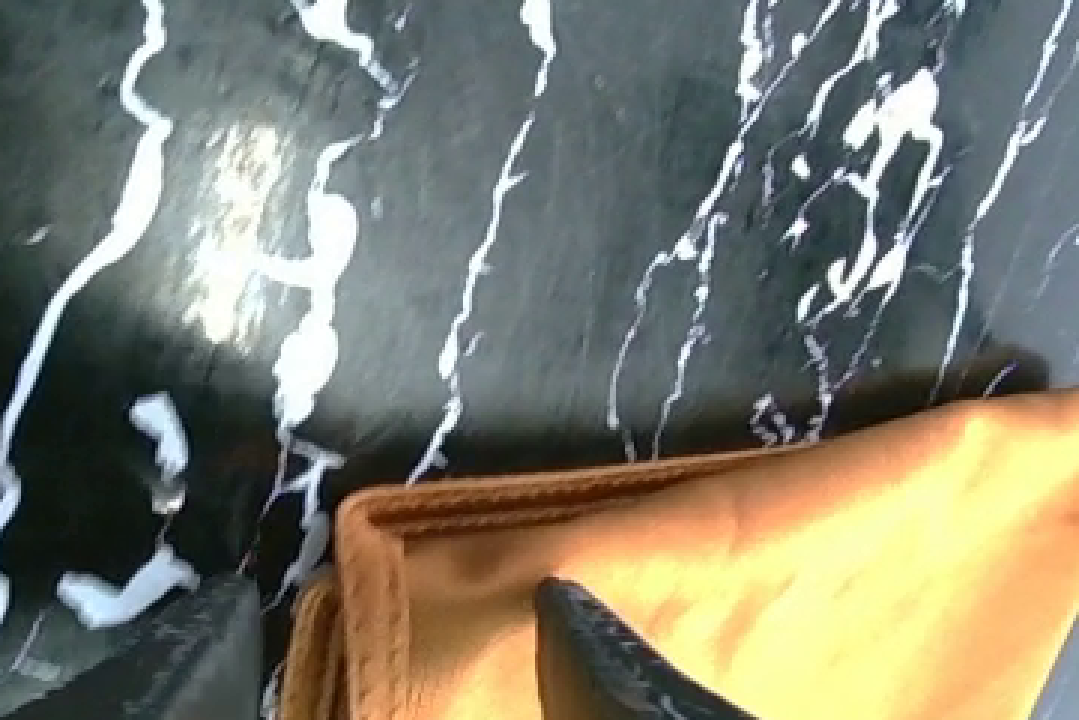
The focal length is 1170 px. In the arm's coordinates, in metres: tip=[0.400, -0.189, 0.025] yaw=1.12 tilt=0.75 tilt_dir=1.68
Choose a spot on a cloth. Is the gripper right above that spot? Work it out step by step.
Cloth: pixel (877, 590)
Where the gripper would land: (375, 590)
Offset right in the picture ≈ 0.125 m
Offset up in the picture ≈ -0.049 m
Picture right, in the arm's axes = (cos(yaw), sin(yaw)) = (cos(1.12), sin(1.12)) = (0.436, 0.900)
Picture up, in the arm's axes = (-sin(yaw), cos(yaw)) = (-0.900, 0.436)
Move = offset right · picture right + offset up · picture up = 0.125 · (0.436, 0.900) + (-0.049) · (-0.900, 0.436) = (0.099, 0.091) m
New position = tip + move = (0.400, -0.189) + (0.099, 0.091) = (0.499, -0.098) m
Length of the move = √(0.099² + 0.091²) = 0.134 m
Lined up (within 0.02 m)? 0.134 ≥ 0.02, so no
